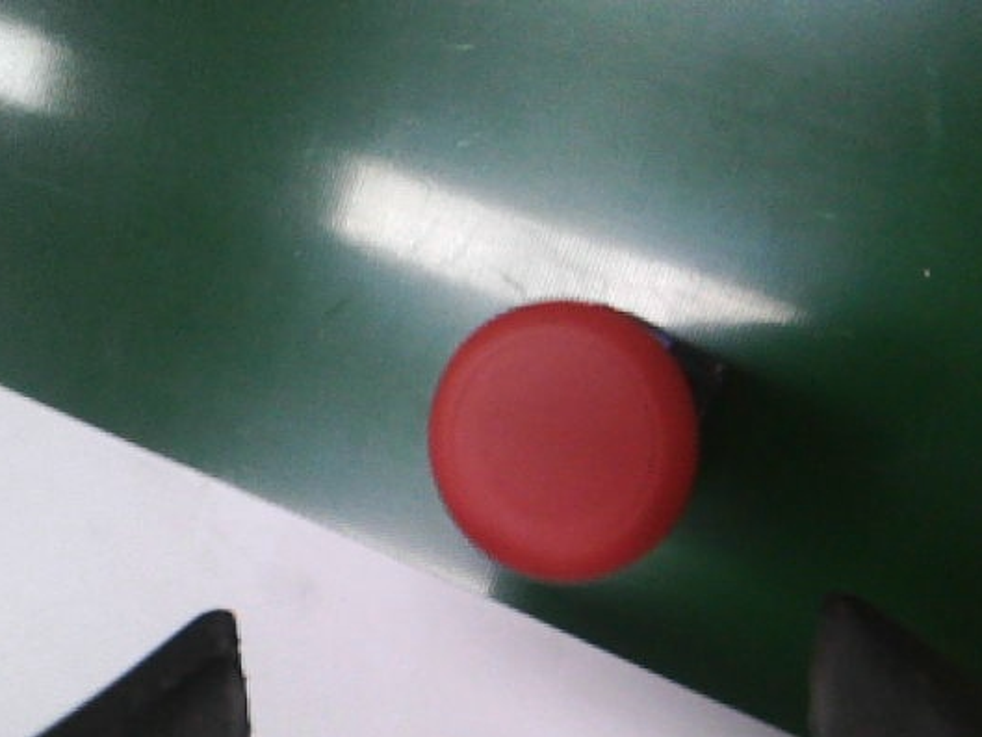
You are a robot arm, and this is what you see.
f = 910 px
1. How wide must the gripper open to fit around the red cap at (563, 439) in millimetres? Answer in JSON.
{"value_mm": 35}
